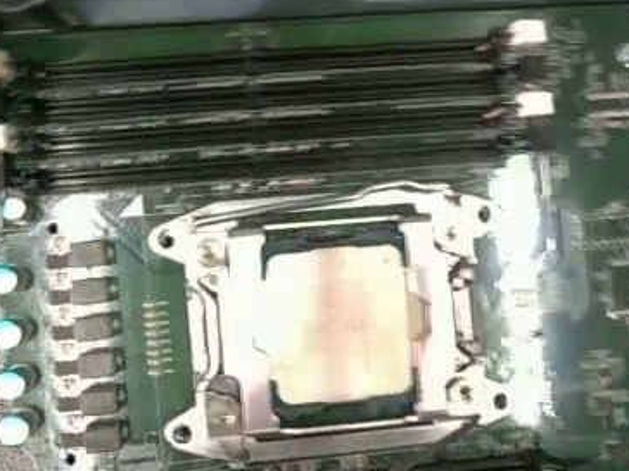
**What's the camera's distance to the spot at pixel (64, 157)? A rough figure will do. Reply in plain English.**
In this image, the depth of the spot at pixel (64, 157) is roughly 195 millimetres.

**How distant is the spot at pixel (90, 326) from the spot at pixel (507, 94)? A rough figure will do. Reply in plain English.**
The 3D distance between the spot at pixel (507, 94) and the spot at pixel (90, 326) comes to 135 millimetres.

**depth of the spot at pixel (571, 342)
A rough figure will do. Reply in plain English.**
The spot at pixel (571, 342) has a depth from the camera of 207 millimetres.

